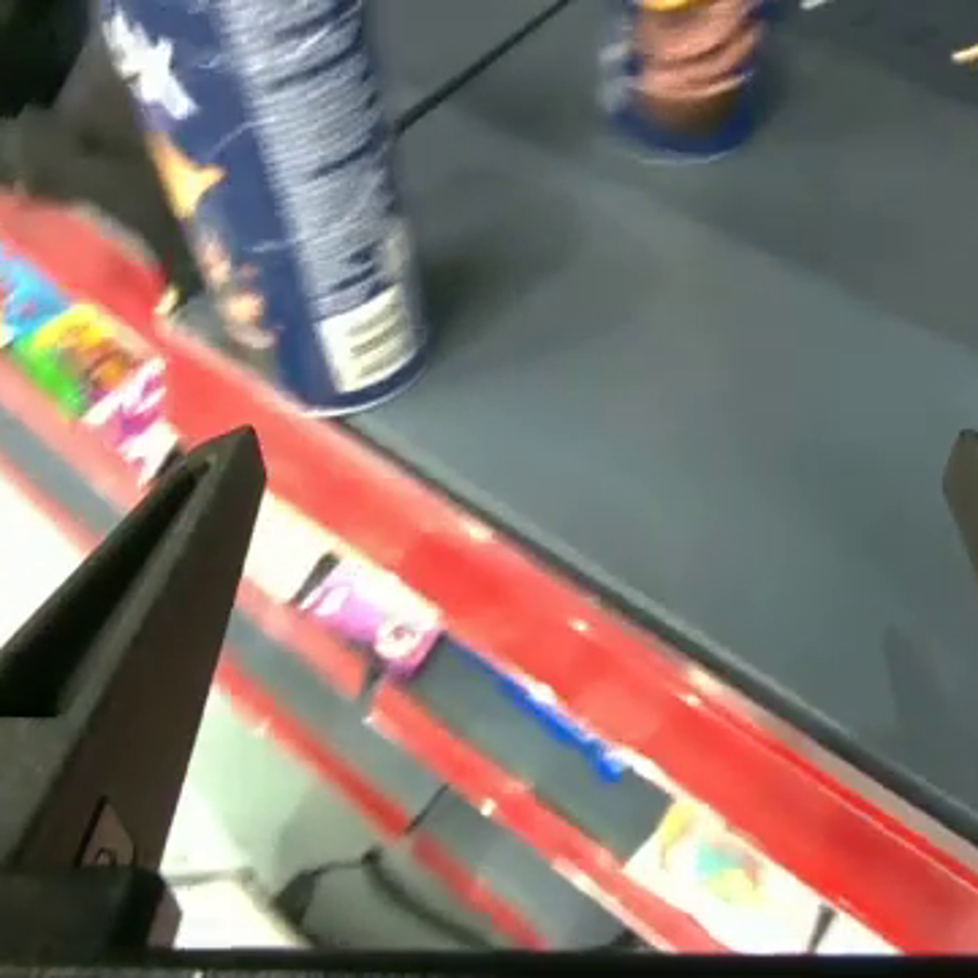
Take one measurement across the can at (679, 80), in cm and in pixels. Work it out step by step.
True size ≈ 6.4 cm
Edges: (604, 80), (767, 80)
Size in pixels = 767 − 604 = 163 px
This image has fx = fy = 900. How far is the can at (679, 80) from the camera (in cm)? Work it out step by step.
Depth = focal length × true size ÷ size in pixels = 900 × 6.4 ÷ 163 = 35.3 cm
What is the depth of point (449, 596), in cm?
28.9
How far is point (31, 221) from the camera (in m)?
0.38
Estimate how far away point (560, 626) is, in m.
0.27
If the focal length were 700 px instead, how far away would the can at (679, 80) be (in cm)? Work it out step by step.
Depth = focal length × true size ÷ size in pixels = 700 × 6.4 ÷ 163 = 27.5 cm
